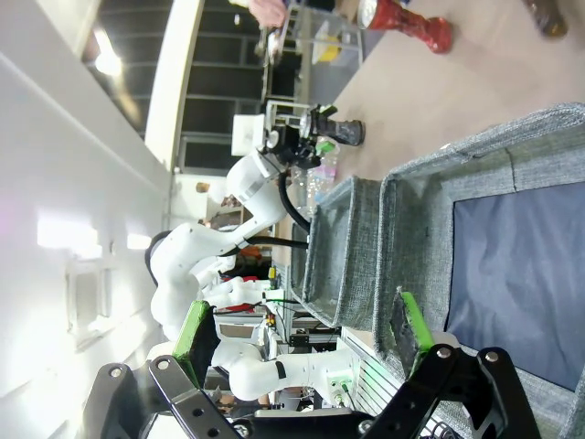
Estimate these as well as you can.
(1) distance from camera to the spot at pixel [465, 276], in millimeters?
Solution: ~328 mm
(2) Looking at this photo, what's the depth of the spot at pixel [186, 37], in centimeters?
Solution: ~542.8 cm
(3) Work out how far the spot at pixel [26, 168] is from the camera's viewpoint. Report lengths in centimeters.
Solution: ~176.3 cm
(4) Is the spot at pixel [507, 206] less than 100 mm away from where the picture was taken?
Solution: no
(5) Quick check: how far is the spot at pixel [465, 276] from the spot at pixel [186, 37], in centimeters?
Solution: ~665.0 cm
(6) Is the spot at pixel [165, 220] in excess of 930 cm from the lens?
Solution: no
